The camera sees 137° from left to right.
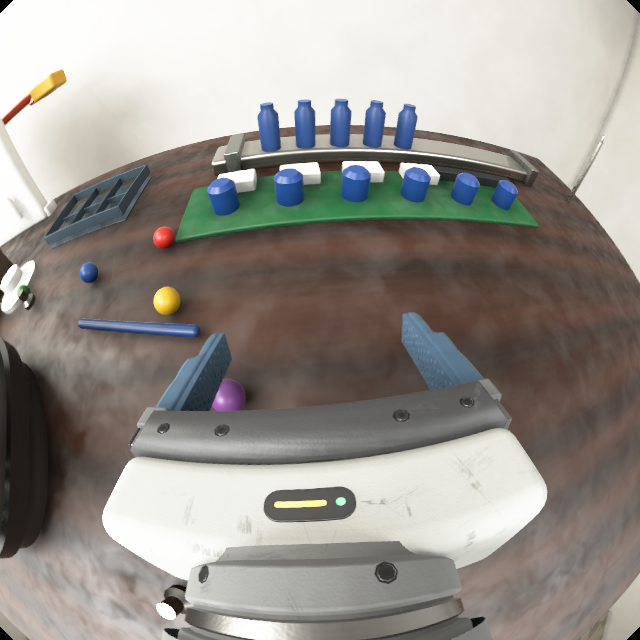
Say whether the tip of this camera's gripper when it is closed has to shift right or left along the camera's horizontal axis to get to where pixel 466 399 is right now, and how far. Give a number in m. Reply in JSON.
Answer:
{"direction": "right", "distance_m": 0.046}

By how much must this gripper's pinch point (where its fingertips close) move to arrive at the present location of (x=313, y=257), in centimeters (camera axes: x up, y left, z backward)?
(7.7, 0.3, -11.3)

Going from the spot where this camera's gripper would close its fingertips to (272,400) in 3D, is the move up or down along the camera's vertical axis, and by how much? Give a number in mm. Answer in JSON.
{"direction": "down", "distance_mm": 53}

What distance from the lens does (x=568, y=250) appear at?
0.307 m

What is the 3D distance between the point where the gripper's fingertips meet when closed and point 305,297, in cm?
9.3

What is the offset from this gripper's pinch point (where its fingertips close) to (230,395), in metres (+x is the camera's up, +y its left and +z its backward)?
(-0.043, 0.060, -0.015)

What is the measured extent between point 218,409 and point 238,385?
0.024 m

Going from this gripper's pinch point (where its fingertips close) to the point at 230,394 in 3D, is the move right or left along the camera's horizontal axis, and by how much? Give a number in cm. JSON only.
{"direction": "left", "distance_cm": 6.0}

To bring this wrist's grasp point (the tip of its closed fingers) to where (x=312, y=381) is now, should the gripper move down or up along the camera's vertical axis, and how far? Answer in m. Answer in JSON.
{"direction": "down", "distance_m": 0.038}

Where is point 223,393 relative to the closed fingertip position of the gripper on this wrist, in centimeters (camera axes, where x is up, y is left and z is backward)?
(-4.2, 6.5, -1.4)

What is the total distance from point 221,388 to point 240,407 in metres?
0.020

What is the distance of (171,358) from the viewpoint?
21.8 centimetres

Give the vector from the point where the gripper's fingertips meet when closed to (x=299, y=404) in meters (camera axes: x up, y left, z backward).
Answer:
(-0.055, 0.012, -0.037)

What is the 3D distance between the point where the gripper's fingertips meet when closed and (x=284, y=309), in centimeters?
8.8

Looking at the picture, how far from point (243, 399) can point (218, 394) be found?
2.0cm

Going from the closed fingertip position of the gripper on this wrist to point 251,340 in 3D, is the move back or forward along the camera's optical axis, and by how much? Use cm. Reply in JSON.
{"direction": "forward", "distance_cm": 6.5}

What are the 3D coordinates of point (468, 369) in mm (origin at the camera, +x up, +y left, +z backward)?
(-21, -62, -99)

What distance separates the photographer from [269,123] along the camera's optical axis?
12.24 inches

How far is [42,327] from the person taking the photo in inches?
9.14

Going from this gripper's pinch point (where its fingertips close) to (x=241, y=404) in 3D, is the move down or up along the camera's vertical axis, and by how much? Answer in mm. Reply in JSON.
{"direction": "down", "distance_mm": 51}
